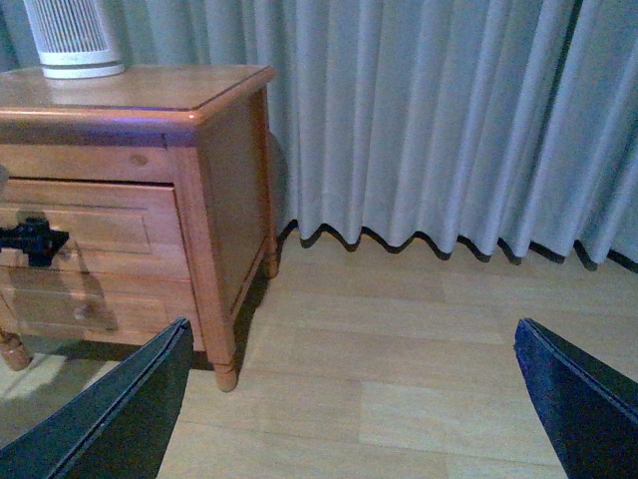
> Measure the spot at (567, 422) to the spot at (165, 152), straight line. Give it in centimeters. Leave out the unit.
46.9
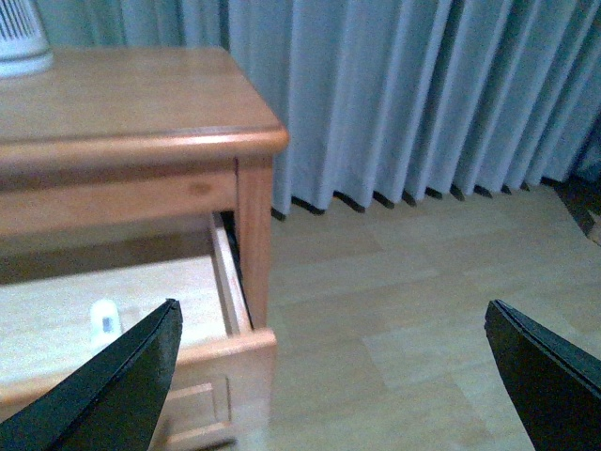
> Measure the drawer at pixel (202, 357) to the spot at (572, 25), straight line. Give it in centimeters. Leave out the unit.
126.4
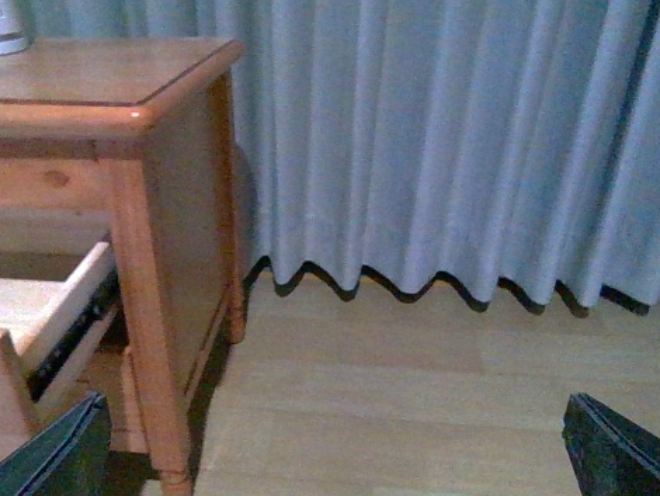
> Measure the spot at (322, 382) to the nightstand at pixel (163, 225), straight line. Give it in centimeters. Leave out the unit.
48.1
